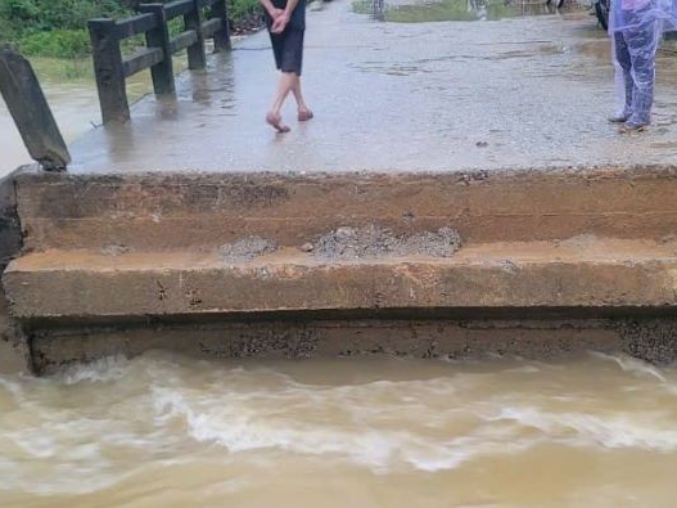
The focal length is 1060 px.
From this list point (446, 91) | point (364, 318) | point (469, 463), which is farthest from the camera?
point (446, 91)

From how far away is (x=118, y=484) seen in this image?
481cm

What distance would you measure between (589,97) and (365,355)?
3.01 meters

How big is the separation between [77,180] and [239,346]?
46.7 inches

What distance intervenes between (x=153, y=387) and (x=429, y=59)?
5.70 m

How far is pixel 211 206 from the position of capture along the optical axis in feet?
18.0

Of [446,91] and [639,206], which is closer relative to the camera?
[639,206]

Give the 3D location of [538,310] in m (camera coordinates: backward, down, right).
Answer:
(-5.33, 0.29, 1.02)

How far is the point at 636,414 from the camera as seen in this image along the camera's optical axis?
501cm

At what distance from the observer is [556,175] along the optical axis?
524 cm

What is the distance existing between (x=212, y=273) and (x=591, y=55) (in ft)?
19.4

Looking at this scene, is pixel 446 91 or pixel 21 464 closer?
pixel 21 464

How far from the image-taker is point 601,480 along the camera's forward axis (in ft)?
14.8

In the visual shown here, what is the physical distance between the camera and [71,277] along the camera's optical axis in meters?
5.40

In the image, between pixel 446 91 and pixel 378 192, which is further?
pixel 446 91

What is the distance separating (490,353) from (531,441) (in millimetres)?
820

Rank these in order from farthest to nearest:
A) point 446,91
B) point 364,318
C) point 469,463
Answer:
point 446,91, point 364,318, point 469,463

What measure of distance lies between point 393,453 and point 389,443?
0.09 meters

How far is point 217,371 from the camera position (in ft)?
18.7

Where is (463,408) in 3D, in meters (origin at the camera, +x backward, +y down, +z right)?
(-5.19, 0.77, 0.62)

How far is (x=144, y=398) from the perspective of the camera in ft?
18.1

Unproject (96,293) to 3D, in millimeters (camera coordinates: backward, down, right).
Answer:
(-5411, 205, -1198)

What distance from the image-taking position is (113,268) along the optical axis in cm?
541
